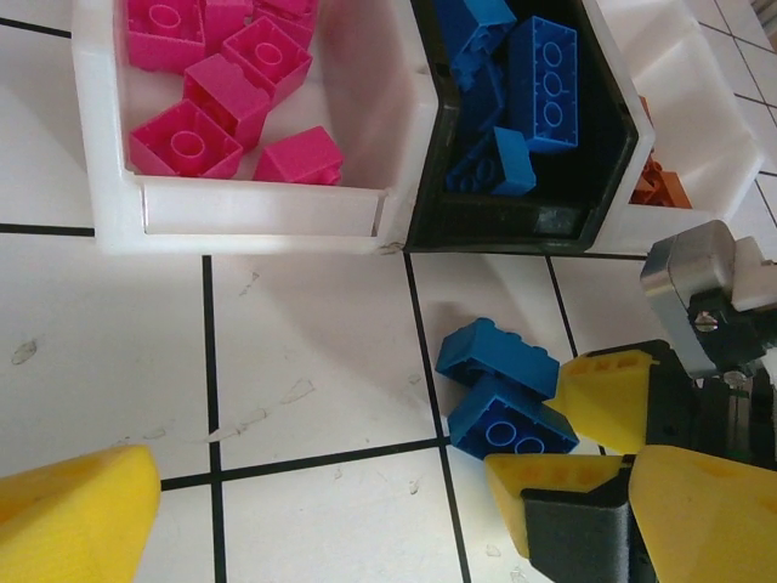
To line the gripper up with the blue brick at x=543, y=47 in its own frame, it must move 7.7 cm up.
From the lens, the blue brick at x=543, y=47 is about 24.7 cm away.
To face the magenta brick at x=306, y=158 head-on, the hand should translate 3.7 cm to the left and 3.3 cm up.
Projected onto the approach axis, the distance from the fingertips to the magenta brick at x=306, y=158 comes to 14.2 cm.
